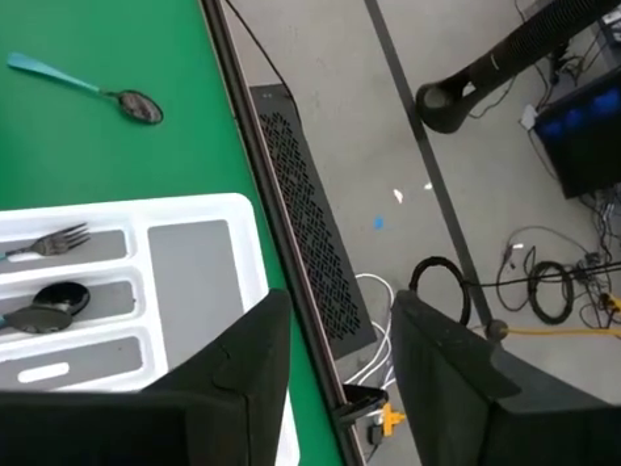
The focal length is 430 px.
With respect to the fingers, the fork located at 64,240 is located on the left.
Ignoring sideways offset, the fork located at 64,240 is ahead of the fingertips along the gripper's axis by 31.0 cm.
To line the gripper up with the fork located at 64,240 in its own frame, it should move 25.7 cm left and 10.7 cm down.
